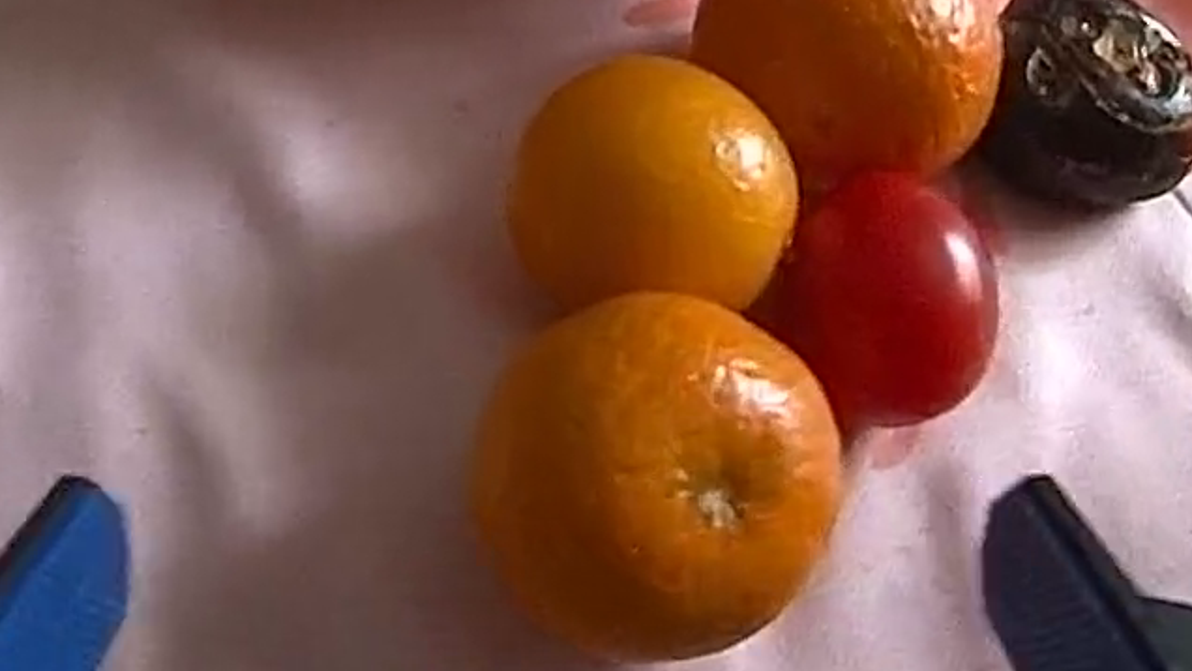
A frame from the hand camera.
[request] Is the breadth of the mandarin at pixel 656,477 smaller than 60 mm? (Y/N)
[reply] Y
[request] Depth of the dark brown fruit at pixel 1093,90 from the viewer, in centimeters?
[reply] About 16.1 cm
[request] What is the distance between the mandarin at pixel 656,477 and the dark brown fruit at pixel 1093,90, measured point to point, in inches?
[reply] About 3.9 in
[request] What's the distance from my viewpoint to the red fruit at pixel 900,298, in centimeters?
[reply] About 13.5 cm
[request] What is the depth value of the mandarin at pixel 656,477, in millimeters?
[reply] About 108 mm
